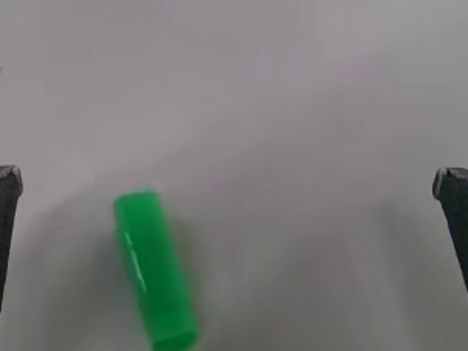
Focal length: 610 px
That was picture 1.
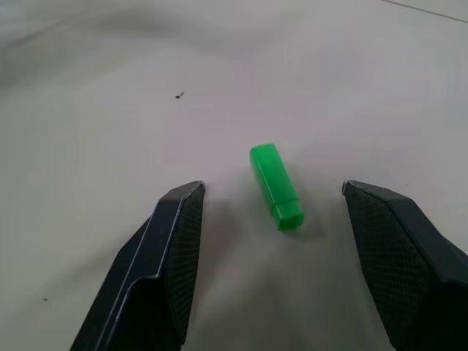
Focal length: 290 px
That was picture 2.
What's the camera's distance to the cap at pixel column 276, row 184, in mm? about 98mm
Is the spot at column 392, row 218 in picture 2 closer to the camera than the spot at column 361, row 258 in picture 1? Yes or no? yes
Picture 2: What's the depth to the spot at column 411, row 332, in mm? about 62mm
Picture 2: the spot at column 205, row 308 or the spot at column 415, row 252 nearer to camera the spot at column 415, row 252
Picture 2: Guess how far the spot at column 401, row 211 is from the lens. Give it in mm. about 68mm
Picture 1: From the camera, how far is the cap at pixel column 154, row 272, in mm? about 123mm
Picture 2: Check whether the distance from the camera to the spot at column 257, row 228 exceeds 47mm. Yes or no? yes
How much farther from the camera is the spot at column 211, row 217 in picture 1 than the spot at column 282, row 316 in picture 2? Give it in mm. 52mm
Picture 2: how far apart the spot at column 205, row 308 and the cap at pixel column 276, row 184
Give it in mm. about 45mm
